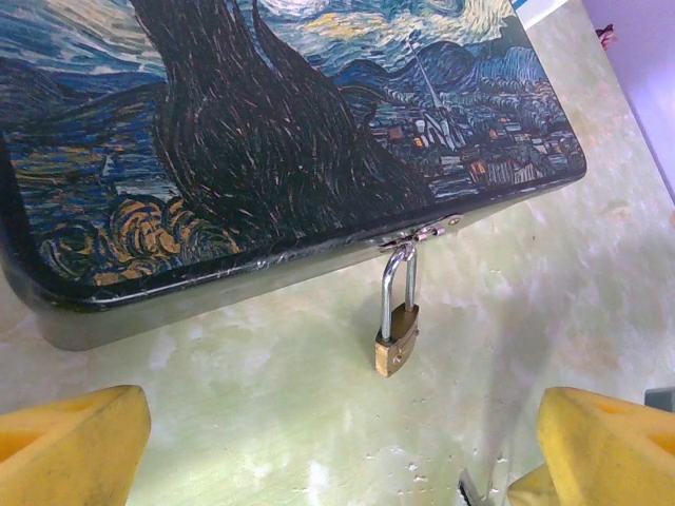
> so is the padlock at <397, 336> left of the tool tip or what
No.
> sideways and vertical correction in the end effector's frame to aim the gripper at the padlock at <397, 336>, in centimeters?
2.5 centimeters to the right, 5.4 centimeters down.
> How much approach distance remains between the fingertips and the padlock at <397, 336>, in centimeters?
Around 7.9 centimeters.
